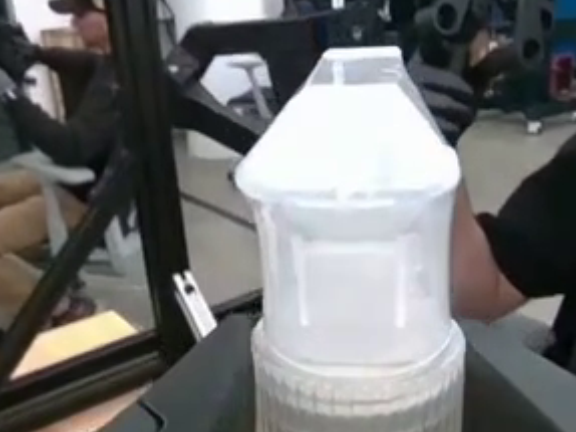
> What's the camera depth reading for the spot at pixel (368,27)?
70.7 centimetres
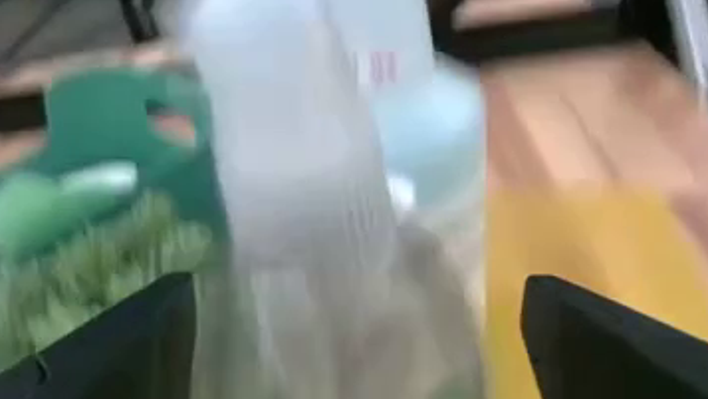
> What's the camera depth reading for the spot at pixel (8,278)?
22.4 centimetres
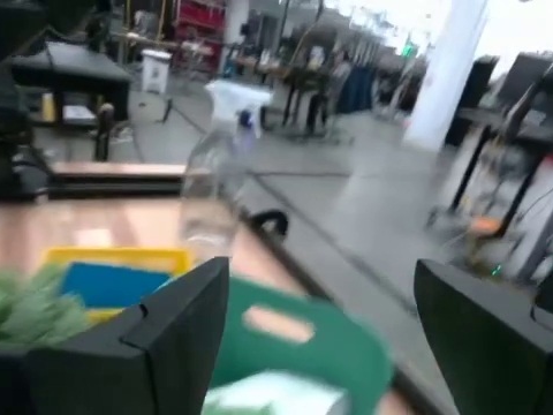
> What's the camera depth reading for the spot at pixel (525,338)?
6.1 centimetres
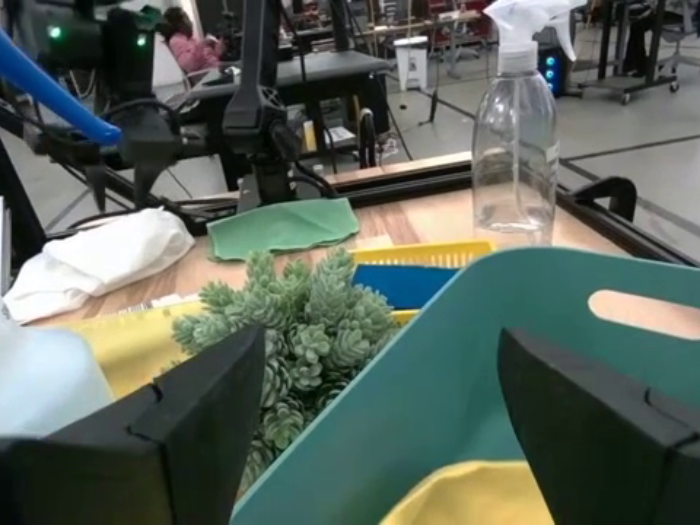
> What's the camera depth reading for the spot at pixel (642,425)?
6.4 centimetres
